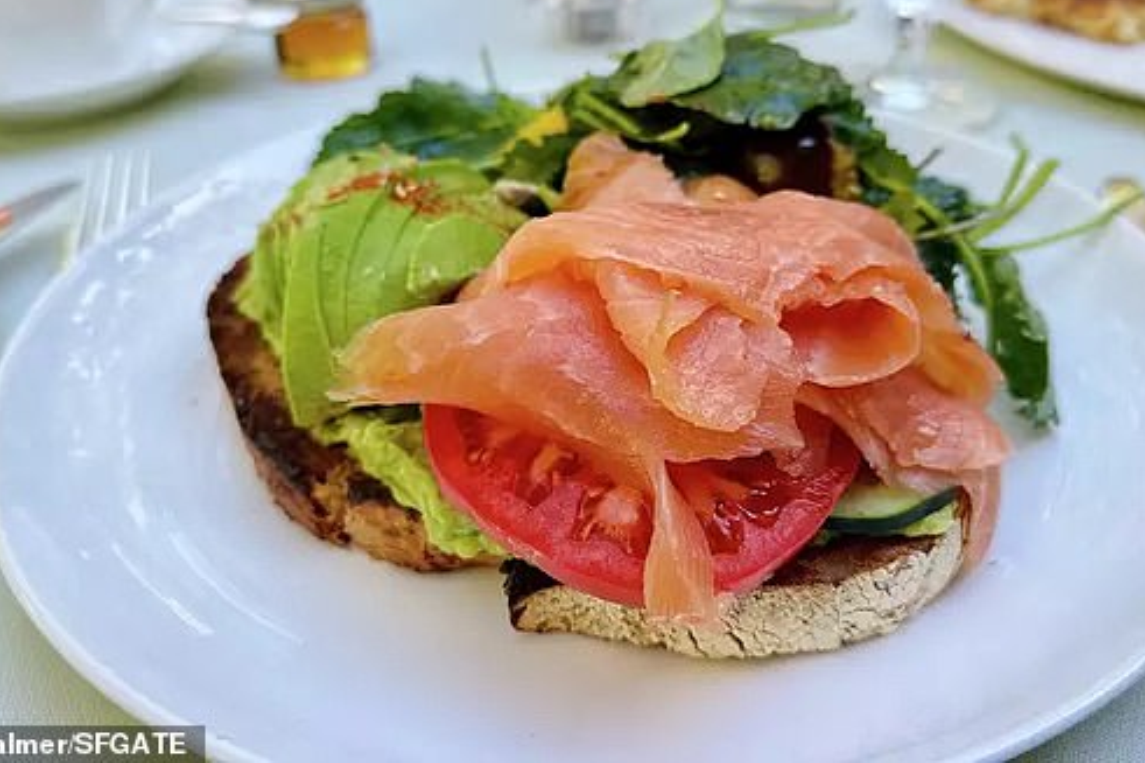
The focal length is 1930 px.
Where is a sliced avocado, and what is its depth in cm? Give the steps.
Location: (364, 257)
Edge pixels: (267, 339), (472, 169)
Span in the image = √((472 − 267)² + (339 − 169)²) = 266 px
Physical span ≈ 6.7 cm
Depth = focal length × physical span / span in the image = 1930 × 6.7 / 266 = 48.6 cm
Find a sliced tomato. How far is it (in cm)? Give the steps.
Location: (616, 502)
Edge pixels: (439, 484), (826, 516)
Span in the image = √((826 − 439)² + (516 − 484)²) = 388 px
Physical span ≈ 8.4 cm
Depth = focal length × physical span / span in the image = 1930 × 8.4 / 388 = 41.8 cm
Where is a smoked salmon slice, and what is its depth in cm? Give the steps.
Location: (703, 346)
Edge pixels: (362, 332), (996, 379)
Span in the image = √((996 − 362)² + (379 − 332)²) = 636 px
Physical span ≈ 14.3 cm
Depth = focal length × physical span / span in the image = 1930 × 14.3 / 636 = 43.4 cm
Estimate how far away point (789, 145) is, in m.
0.540
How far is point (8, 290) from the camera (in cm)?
57.0
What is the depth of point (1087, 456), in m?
0.470
